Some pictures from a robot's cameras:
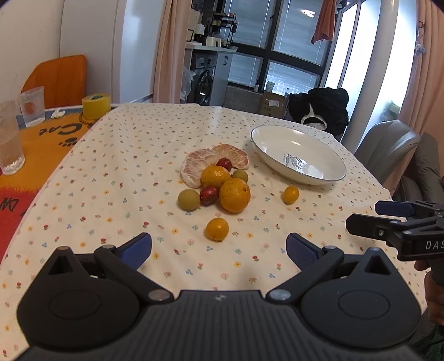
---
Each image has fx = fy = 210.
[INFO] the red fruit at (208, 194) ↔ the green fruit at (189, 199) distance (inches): 1.1
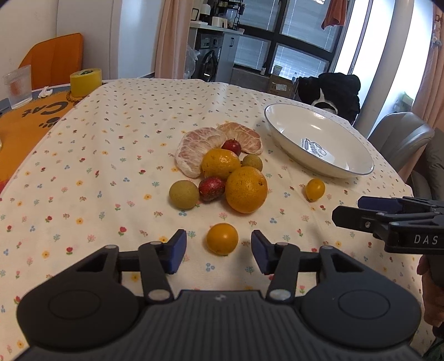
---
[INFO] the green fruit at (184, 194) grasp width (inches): 1.1
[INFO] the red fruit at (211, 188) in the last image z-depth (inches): 7.5
